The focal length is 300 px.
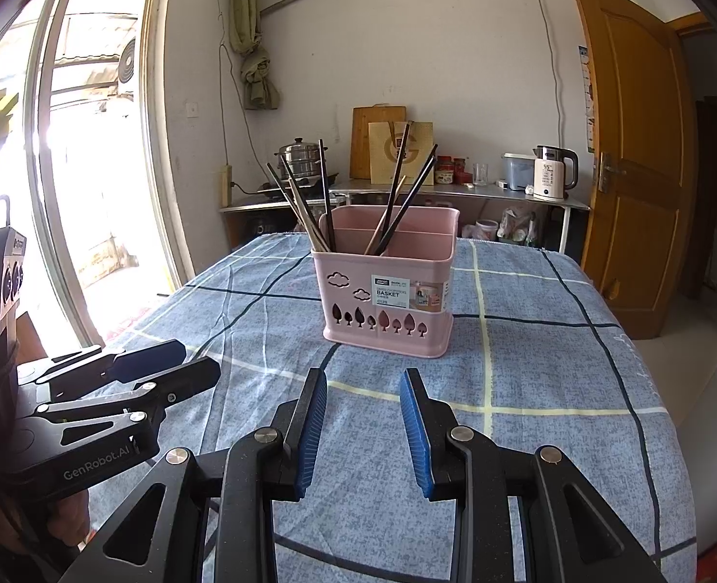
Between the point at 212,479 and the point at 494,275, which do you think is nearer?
the point at 212,479

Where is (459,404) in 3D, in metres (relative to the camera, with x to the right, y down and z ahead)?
(0.090, 0.100, 0.243)

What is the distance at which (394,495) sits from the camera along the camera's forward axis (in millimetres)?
173

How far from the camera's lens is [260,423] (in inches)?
9.41

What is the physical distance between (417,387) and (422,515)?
0.420 feet

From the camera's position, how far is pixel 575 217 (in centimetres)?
104.4

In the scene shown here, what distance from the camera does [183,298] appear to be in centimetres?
47.6

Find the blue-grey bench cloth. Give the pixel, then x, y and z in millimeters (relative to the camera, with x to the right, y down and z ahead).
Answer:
[533, 390], at (167, 93, 239)

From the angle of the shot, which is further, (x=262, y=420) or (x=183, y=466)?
(x=262, y=420)

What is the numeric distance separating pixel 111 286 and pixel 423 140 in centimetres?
332.1

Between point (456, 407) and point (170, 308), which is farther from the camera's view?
point (170, 308)

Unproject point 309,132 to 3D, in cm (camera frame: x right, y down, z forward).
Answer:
(-30.2, -97.6, 163.6)

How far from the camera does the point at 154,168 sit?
43.75 inches

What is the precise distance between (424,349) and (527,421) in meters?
0.132

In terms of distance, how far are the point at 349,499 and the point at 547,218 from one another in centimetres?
162.8

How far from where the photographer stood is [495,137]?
134.3 cm

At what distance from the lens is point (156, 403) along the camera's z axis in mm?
107

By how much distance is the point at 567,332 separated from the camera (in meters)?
0.309
